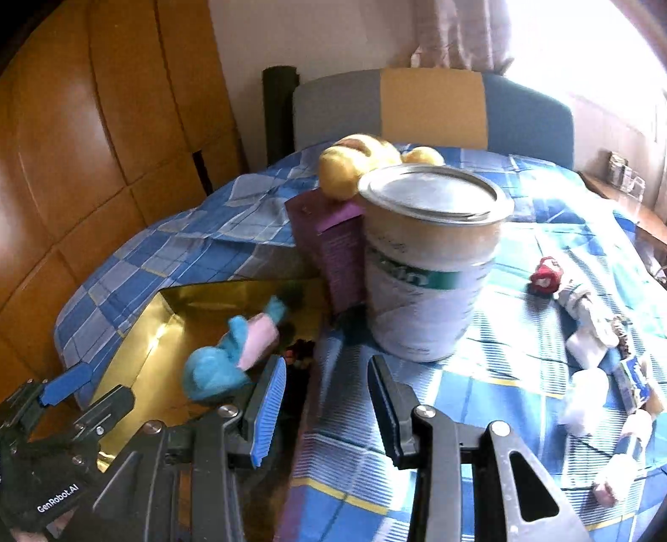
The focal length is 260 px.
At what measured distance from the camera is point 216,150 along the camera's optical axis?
115.5 cm

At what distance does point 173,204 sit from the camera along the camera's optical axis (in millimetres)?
984

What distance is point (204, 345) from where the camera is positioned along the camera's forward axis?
29.8 centimetres

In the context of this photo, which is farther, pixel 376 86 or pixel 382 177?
pixel 376 86

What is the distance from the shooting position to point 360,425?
0.635 feet

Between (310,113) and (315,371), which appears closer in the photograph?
(315,371)

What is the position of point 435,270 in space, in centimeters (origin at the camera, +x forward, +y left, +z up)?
(17.3, -7.2, 0.1)

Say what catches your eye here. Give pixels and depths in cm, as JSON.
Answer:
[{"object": "gold tray", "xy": [136, 339], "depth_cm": 28.1}, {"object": "yellow plush", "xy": [356, 165], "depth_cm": 23.9}, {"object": "purple box", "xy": [332, 246], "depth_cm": 25.2}, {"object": "tall protein powder can", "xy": [429, 267], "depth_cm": 17.4}, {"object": "small red toy", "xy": [546, 275], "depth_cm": 26.7}]

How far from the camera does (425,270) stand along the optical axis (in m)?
0.18

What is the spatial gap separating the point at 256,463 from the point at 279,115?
4.020ft

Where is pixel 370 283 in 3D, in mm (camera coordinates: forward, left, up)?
(236, -34, -11)

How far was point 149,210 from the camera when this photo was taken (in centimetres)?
86.7

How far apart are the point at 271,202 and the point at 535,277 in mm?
559

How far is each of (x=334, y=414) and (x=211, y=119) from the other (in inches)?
55.89

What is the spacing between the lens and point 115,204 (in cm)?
70.9

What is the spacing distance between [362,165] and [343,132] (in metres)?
0.76

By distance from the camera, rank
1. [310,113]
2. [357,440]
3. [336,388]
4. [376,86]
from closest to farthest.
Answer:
[357,440], [336,388], [376,86], [310,113]

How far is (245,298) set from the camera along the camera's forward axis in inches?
12.79
